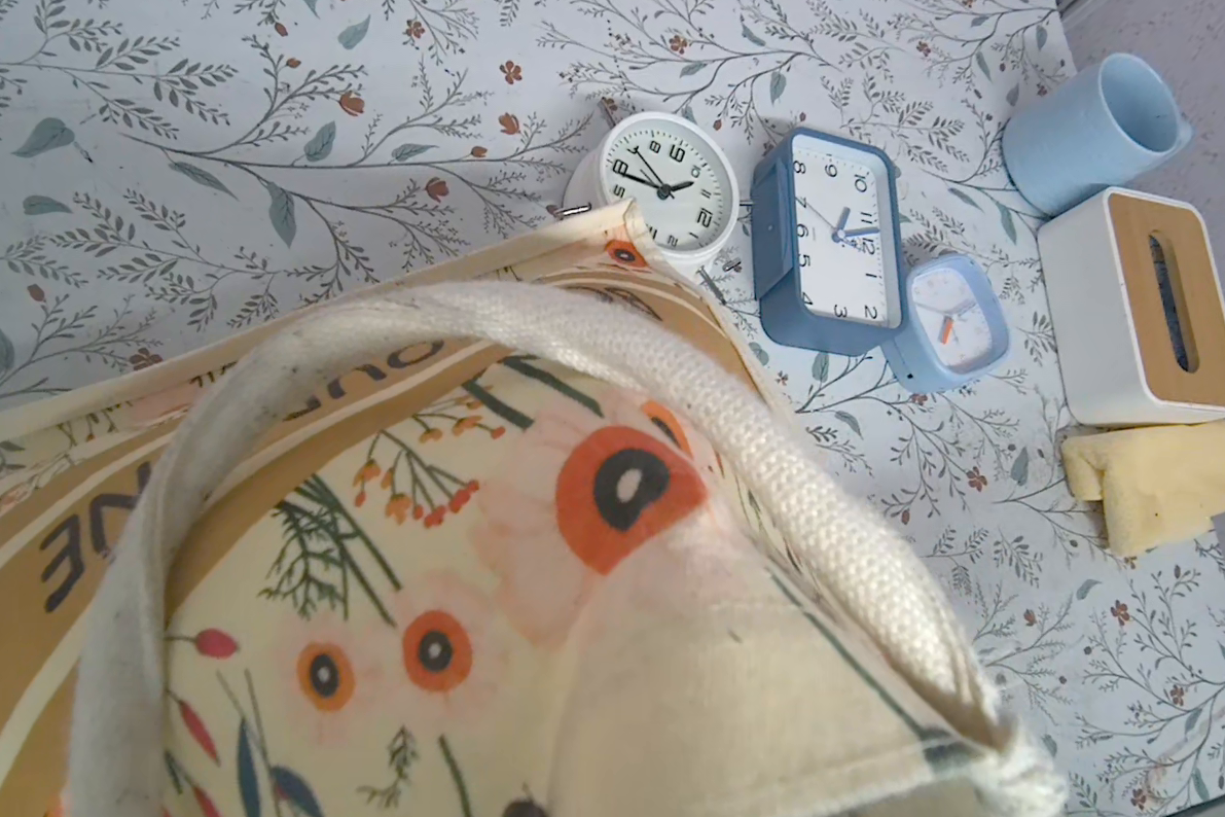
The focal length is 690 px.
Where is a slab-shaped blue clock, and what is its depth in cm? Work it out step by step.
Position in the image: (827, 194)
Endpoints: (824, 133), (829, 351)
Apparent size = sqrt((829 - 824)^2 + (351 - 133)^2) = 218 px
Physical size: about 15.2 cm
Distance = focal length * physical size / apparent size = 690 * 15.2 / 218 = 48.1 cm
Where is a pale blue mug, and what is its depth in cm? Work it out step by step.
Position in the image: (1087, 138)
Endpoints: (1062, 85), (1118, 183)
Apparent size = sqrt((1118 - 1062)^2 + (183 - 85)^2) = 113 px
Physical size: about 8.9 cm
Distance = focal length * physical size / apparent size = 690 * 8.9 / 113 = 54.3 cm
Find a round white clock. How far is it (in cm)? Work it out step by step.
Position in the image: (655, 164)
Endpoints: (597, 145), (735, 224)
Apparent size = sqrt((735 - 597)^2 + (224 - 145)^2) = 159 px
Physical size: about 10.1 cm
Distance = focal length * physical size / apparent size = 690 * 10.1 / 159 = 43.8 cm
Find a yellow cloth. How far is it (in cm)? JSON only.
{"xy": [1162, 472], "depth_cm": 57.1}
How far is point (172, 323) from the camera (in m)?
0.380
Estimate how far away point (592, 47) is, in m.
0.499
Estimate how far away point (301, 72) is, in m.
0.430
